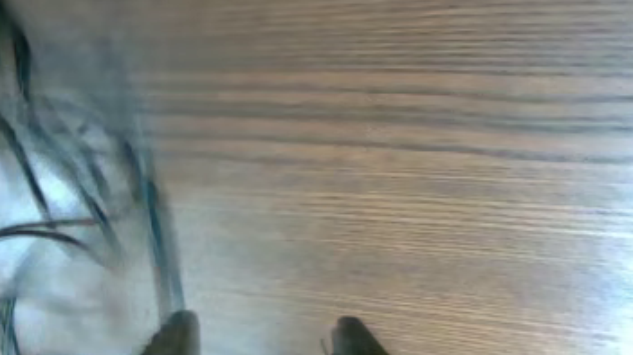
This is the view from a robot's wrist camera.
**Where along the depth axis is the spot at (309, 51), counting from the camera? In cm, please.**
I'd estimate 19.5cm.

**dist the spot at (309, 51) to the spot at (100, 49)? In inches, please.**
About 3.4in, straight-line.

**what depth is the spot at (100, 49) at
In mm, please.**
The depth is 219mm.

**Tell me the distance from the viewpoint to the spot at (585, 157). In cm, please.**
It's about 18.8cm away.

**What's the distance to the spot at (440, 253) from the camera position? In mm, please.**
Approximately 222mm.

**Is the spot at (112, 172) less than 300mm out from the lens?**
Yes

